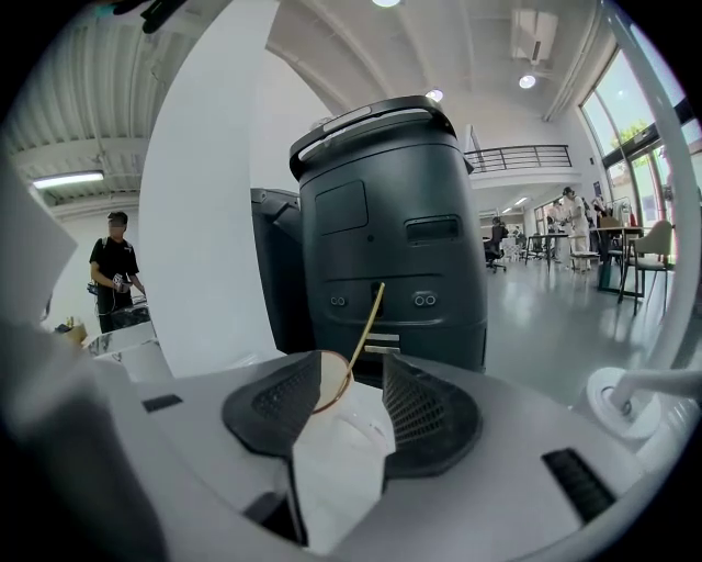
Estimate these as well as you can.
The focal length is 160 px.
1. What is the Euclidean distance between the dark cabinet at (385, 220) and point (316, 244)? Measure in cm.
roughly 22 centimetres
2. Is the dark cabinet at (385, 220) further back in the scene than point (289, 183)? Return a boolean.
false
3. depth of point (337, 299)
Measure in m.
roughly 0.47 metres
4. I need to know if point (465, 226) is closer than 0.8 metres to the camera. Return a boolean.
true
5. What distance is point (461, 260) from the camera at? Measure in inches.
roughly 13 inches
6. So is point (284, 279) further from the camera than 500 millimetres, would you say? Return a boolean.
true
